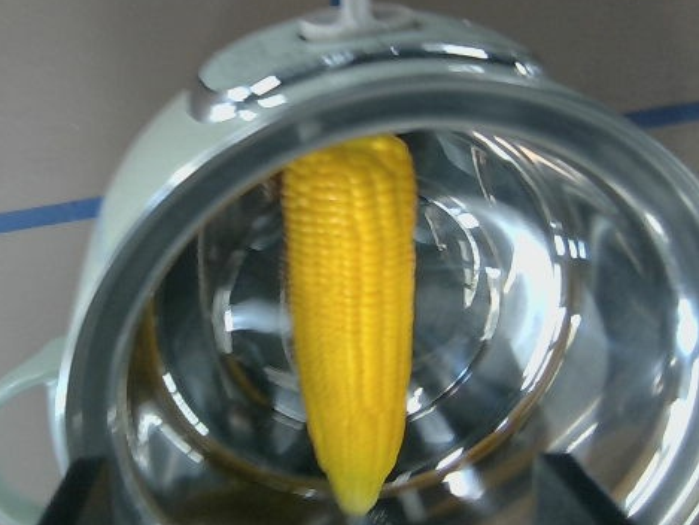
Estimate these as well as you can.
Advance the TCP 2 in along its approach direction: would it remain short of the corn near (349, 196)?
yep
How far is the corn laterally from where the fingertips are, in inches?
right by 0.7
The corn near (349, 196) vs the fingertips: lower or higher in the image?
higher
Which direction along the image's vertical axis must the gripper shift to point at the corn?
up
